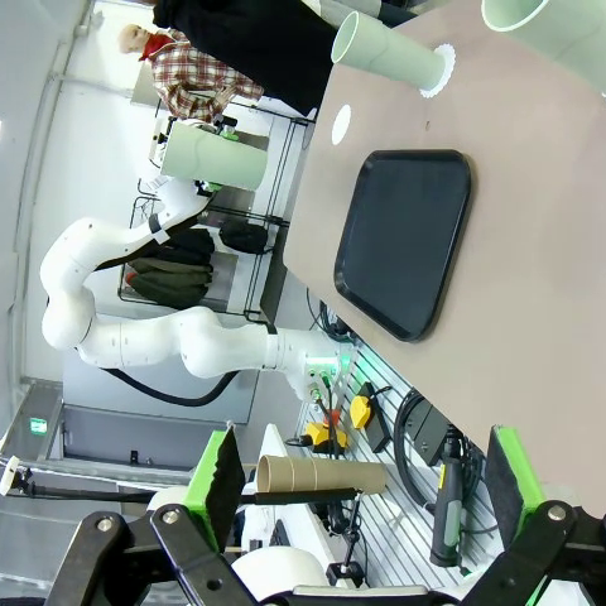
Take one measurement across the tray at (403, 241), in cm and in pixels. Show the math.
True span ≈ 26.4 cm
Opposite edges: (379, 323), (425, 151)
Span in pixels = sqrt((425 - 379)^2 + (323 - 151)^2) = 178 px
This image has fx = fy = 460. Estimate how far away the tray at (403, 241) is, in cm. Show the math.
Depth = focal length * true span / span in pixels = 460 * 26.4 / 178 = 68.2 cm
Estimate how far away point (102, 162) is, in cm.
365.1
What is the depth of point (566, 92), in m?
0.404
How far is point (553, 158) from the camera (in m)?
0.419
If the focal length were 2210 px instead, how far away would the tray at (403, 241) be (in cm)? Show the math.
Depth = focal length * true span / span in pixels = 2210 * 26.4 / 178 = 327.8 cm
